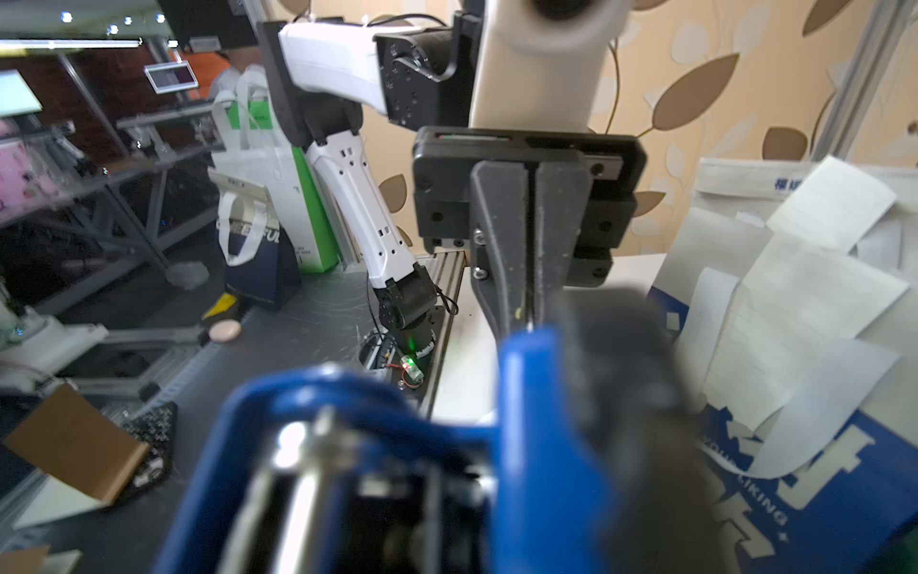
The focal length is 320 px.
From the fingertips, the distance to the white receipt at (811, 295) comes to 277 millimeters.
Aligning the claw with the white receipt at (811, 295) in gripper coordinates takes 240 millimeters to the right and 22 millimeters down.
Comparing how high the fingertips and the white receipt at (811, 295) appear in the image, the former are lower.
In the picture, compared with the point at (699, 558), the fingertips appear higher.
